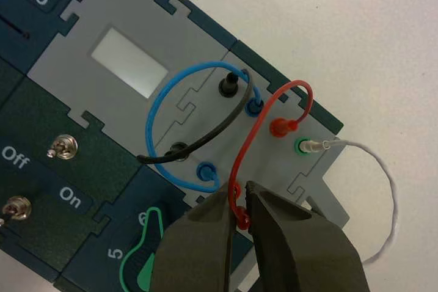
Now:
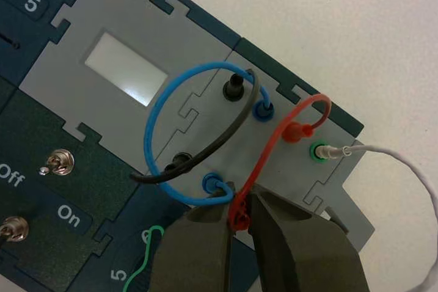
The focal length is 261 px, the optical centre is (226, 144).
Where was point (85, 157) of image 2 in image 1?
[88, 143]
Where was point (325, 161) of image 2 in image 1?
[307, 154]
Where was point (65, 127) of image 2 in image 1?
[69, 115]
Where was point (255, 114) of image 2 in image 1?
[247, 110]
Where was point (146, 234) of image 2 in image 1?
[143, 216]
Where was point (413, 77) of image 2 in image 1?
[392, 84]
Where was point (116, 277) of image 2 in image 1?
[113, 256]
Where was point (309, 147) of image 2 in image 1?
[294, 142]
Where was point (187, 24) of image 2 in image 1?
[188, 25]
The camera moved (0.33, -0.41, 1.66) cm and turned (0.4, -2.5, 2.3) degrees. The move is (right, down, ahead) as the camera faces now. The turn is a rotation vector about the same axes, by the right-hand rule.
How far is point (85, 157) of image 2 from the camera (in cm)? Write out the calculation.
Same point in image 1: (88, 143)
Lens distortion: small
With the camera's turn undone = (88, 143) rotated by (-0.4, 2.5, -2.3) degrees = (102, 150)
Shift in x = 102 - 85 = 17 px
Pixels from centre = 102 - 226 = -124 px
Depth = (focal length × move right - pixels from centre × move ahead) / shift = (261 × 0.33 - (-124) × 1.66) / 17 = (86.13 - (-205.84)) / 17 = 291.97 / 17 = 17.2 cm
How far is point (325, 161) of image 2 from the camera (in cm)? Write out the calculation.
Same point in image 1: (307, 154)
Lens distortion: small
With the camera's turn undone = (307, 154) rotated by (-0.4, 2.5, -2.3) degrees = (320, 152)
Shift in y = 152 - 161 = -9 px, too small to triangulate
Depth ≈ 17.0 cm
